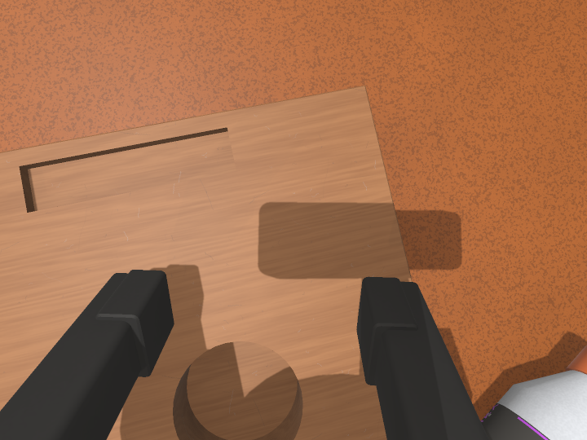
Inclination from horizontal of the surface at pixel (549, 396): 77 deg
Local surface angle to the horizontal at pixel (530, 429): 67 deg
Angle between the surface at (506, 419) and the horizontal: 88 deg
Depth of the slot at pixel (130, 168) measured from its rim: 4 mm
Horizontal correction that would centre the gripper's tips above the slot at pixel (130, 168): 63 mm
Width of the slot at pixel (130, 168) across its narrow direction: 16 mm
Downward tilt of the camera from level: 84 deg
